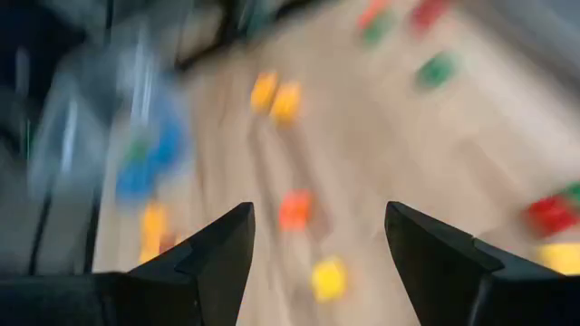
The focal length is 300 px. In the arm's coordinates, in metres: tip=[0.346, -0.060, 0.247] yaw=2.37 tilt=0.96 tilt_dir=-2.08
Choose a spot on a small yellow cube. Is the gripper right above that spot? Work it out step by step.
Small yellow cube: at (329, 275)
Going straight down, the gripper lands at: (389, 299)
Gap right in the picture ≈ -0.058 m
Gap up in the picture ≈ 0.024 m
Picture right, in the arm's axes = (cos(yaw), sin(yaw)) = (cos(2.37), sin(2.37)) = (-0.717, 0.697)
Picture up, in the arm's axes = (-sin(yaw), cos(yaw)) = (-0.697, -0.717)
Move = gap right × picture right + gap up × picture up = -0.058 × (-0.717, 0.697) + 0.024 × (-0.697, -0.717) = (0.025, -0.058) m
Goal = tip + move = (0.346, -0.060) + (0.025, -0.058) = (0.371, -0.118) m
Length of the move = √(0.025² + (-0.058)²) = 0.063 m
Lined up (within 0.02 m)? 0.063 ≥ 0.02, so no
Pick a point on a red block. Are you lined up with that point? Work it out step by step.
Red block: at (550, 213)
Going straight down, the gripper lands at: (389, 299)
Gap right in the picture ≈ 0.165 m
Gap up in the picture ≈ 0.067 m
Picture right, in the arm's axes = (cos(yaw), sin(yaw)) = (cos(2.37), sin(2.37)) = (-0.717, 0.697)
Picture up, in the arm's axes = (-sin(yaw), cos(yaw)) = (-0.697, -0.717)
Move = gap right × picture right + gap up × picture up = 0.165 × (-0.717, 0.697) + 0.067 × (-0.697, -0.717) = (-0.165, 0.067) m
Goal = tip + move = (0.346, -0.060) + (-0.165, 0.067) = (0.181, 0.007) m
Length of the move = √((-0.165)² + 0.067²) = 0.178 m
Lined up (within 0.02 m)? 0.178 ≥ 0.02, so no
